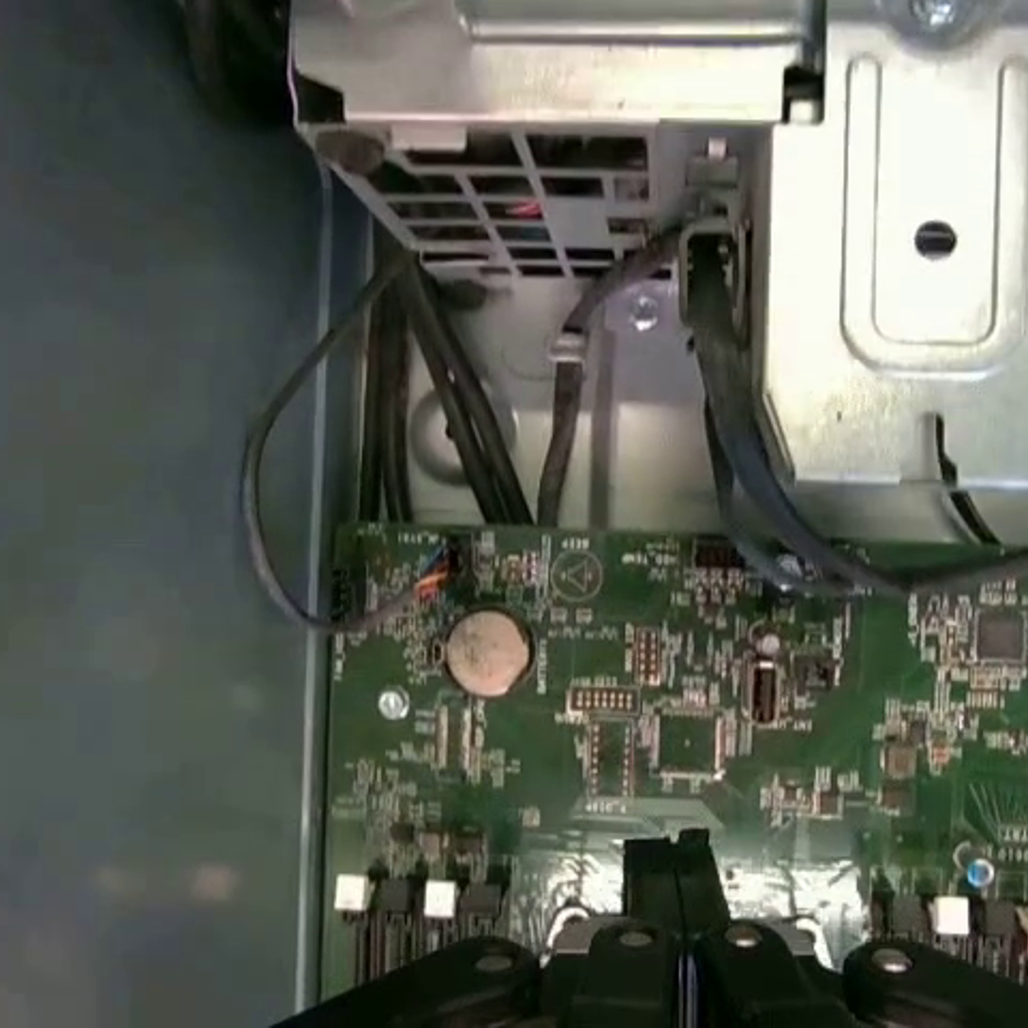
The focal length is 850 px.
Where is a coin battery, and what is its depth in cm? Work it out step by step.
Pixel: (489, 647)
Opposite edges: (456, 683), (519, 619)
Apparent size = √((519 − 456)² + (683 − 619)²) = 90 px
Real size ≈ 2.2 cm
Distance = focal length × real size ÷ apparent size = 850 × 2.2 ÷ 90 = 20.8 cm
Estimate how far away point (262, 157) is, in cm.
16.8
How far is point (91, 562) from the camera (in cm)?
12.1
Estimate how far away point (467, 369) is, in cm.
21.6
